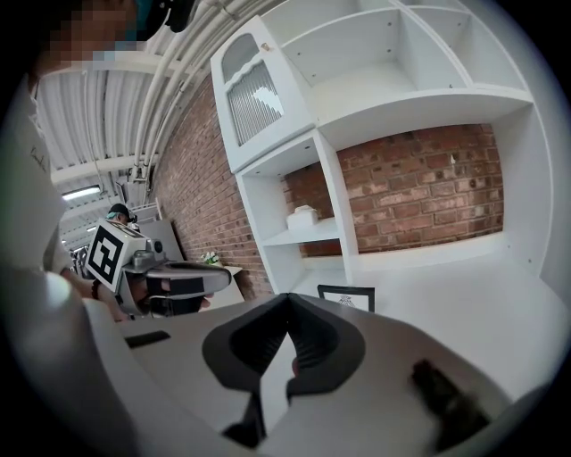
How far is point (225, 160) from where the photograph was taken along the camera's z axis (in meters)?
0.876

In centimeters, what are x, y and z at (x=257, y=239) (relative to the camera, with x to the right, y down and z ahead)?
(-10.6, 3.9, 45.9)

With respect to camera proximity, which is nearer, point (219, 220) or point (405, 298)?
point (405, 298)

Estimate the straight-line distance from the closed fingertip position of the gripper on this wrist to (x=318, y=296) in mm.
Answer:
411

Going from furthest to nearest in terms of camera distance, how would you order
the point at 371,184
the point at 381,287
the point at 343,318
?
the point at 371,184 > the point at 381,287 > the point at 343,318

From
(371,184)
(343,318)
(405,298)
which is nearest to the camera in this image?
(343,318)

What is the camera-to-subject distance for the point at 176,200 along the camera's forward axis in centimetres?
159.7

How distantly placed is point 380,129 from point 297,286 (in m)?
0.649

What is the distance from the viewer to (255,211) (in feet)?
1.486

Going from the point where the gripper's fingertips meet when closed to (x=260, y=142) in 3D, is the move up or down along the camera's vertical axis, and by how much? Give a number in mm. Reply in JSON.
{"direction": "up", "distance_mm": 287}

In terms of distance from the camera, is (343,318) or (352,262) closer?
(343,318)

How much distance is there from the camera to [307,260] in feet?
2.156

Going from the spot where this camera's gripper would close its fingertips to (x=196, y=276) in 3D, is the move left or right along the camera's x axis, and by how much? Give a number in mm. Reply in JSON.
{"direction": "left", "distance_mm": 106}

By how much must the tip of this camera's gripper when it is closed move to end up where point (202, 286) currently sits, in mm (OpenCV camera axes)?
(-101, 19, 38)

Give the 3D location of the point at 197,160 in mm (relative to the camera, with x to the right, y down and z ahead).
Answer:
(-864, -652, 1067)

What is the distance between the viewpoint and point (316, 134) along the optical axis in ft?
0.870

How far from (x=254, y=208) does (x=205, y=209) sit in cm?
101.1

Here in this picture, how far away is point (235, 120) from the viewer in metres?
0.354

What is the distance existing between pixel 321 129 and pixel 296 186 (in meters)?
0.390

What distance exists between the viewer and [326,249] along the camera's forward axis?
0.683 metres

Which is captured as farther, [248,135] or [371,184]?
[371,184]

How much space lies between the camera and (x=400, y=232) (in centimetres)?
48.5

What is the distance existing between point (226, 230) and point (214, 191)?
13.73 inches

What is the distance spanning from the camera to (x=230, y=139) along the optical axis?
376 millimetres

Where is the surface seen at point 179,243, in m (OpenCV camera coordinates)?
(-1.891, 0.259, 1.979)

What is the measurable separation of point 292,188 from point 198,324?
0.682 metres

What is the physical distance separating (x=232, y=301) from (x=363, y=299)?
39.05 inches
